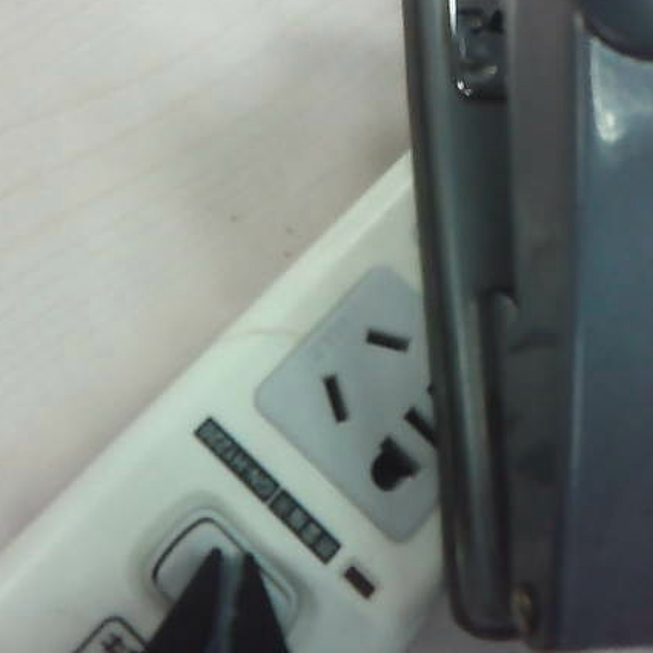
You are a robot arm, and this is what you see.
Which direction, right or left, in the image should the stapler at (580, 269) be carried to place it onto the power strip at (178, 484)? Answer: left
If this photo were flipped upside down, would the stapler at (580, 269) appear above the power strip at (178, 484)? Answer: no
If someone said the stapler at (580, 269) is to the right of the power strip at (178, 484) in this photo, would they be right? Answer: yes
